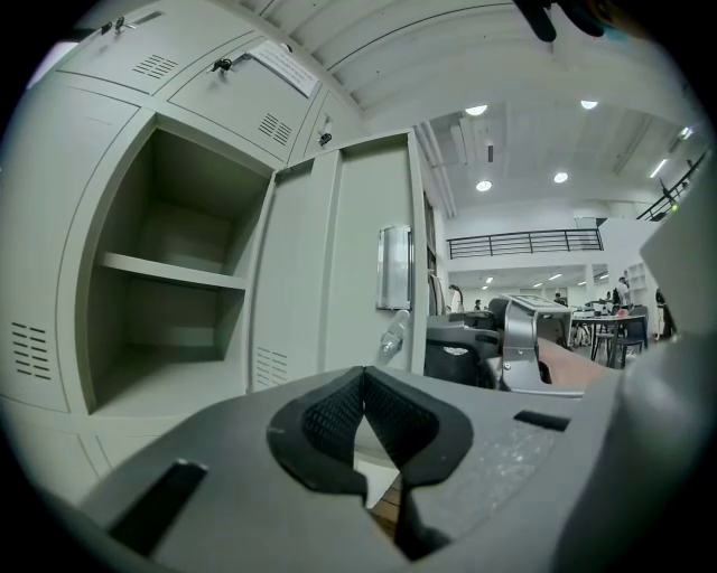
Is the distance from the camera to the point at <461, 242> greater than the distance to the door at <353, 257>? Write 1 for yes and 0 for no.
1
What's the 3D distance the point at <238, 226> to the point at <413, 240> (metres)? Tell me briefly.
My estimate is 0.511 m.
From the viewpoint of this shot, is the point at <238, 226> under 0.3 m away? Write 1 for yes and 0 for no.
0
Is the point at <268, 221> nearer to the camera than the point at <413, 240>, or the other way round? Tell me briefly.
The point at <413, 240>, it seems.
